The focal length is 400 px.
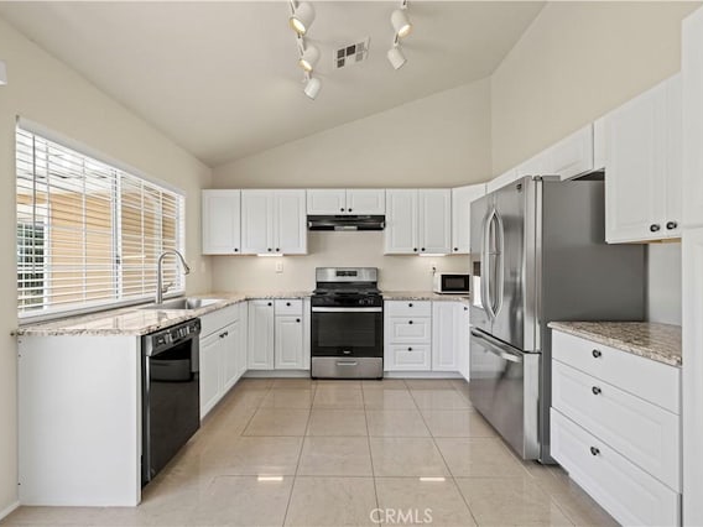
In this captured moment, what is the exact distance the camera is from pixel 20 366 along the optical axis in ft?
6.51

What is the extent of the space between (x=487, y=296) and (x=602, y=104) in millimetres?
1566

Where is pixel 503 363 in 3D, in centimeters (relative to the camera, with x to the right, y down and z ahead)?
(103, 68, 273)

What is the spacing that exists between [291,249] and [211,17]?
103 inches

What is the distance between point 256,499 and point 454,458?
1.26m

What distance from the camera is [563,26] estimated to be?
10.9 feet

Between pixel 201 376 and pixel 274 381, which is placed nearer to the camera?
pixel 201 376

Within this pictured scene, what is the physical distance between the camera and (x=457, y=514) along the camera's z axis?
6.57 feet

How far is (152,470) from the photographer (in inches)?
84.2

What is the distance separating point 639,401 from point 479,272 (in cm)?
160

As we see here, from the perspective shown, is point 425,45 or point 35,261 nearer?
point 35,261

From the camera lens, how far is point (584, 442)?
79.9 inches

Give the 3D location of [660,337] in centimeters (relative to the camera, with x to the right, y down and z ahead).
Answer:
(143, 34, 188)

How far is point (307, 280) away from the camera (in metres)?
4.93

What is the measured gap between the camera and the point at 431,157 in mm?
4918

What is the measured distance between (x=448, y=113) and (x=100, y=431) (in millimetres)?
4671

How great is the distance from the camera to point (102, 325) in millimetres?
2140

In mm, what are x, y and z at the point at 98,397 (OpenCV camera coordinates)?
(-1299, 689, 2020)

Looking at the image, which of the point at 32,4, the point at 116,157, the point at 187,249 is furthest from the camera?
the point at 187,249

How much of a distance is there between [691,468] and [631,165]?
1386 millimetres

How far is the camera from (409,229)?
457 cm

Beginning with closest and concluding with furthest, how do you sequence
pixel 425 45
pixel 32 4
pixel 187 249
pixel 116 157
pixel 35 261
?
1. pixel 32 4
2. pixel 35 261
3. pixel 116 157
4. pixel 425 45
5. pixel 187 249
